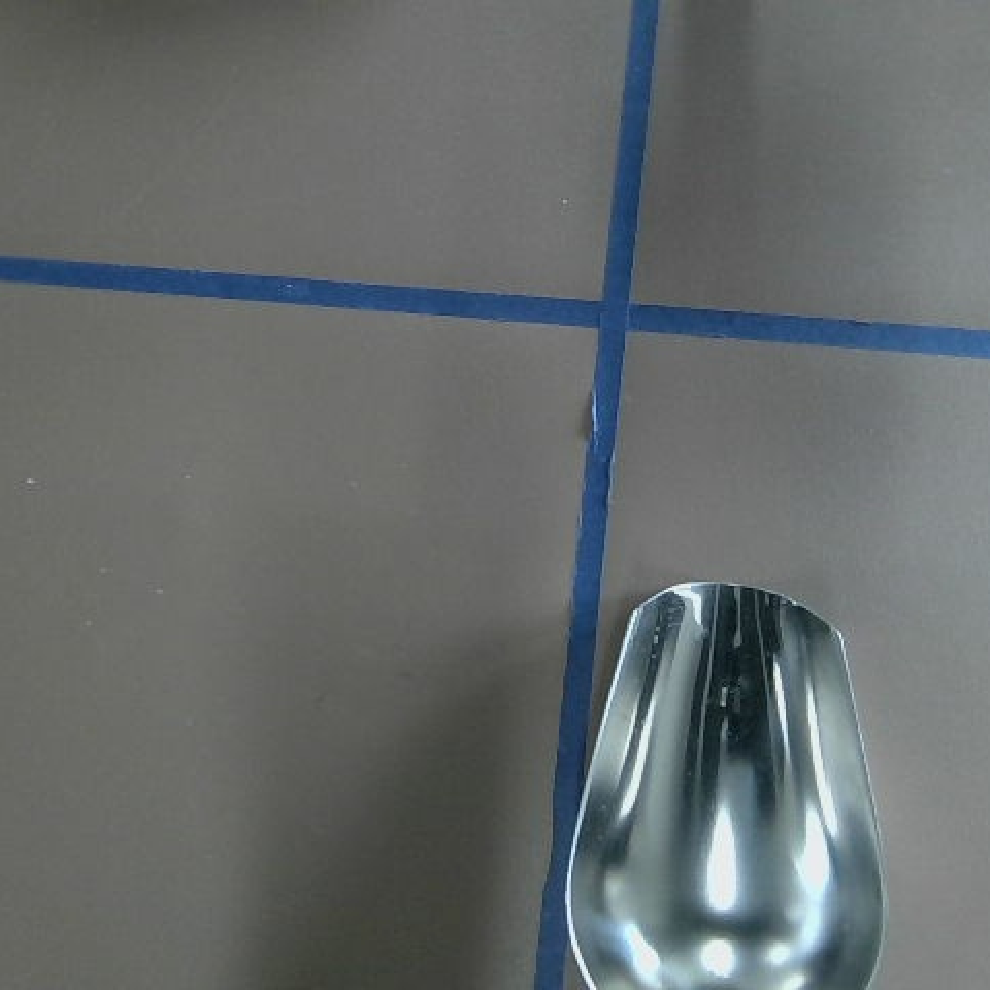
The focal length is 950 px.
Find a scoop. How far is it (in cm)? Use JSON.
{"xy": [724, 867], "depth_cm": 31.3}
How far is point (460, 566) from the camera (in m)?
0.350
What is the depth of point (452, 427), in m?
0.355
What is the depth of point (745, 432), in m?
0.347
